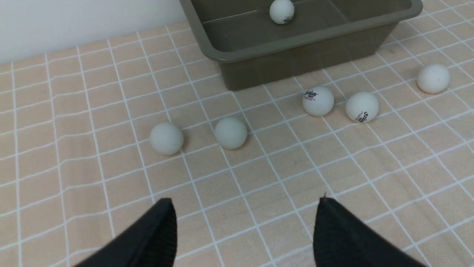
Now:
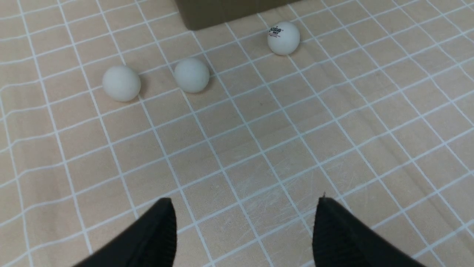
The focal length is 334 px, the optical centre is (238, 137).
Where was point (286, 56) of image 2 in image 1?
[320, 117]
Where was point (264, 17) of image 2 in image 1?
[300, 80]
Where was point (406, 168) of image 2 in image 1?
[444, 236]
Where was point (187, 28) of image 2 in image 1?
[228, 88]
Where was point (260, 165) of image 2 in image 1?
[293, 224]
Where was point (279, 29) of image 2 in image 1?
[314, 93]
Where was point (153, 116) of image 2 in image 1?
[192, 170]
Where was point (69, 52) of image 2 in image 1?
[120, 107]
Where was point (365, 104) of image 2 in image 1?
[399, 168]
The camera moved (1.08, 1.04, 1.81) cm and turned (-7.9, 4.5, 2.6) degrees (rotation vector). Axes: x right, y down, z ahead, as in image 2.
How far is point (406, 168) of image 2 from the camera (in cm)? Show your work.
Same point in image 1: (444, 236)
Lens distortion: small
Corrected for the turn = (444, 236) rotated by (7.9, -4.5, -2.6) degrees = (407, 176)
Parallax in y = 176 - 168 = 8 px, too small to triangulate
Depth: about 35.6 cm
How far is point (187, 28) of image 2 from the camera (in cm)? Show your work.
Same point in image 1: (228, 88)
Lens distortion: small
Corrected for the turn = (228, 88) rotated by (7.9, -4.5, -2.6) degrees = (198, 40)
Parallax in y = 40 - 28 = 12 px
Pixels from centre = 40 - 137 = -97 px
Depth = (focal length * move down - pixels from centre * move ahead) / parallax = (334 * 1.04 - (-97) * 1.81) / 12 = (347.36 - (-175.57)) / 12 = 522.93 / 12 = 43.6 cm
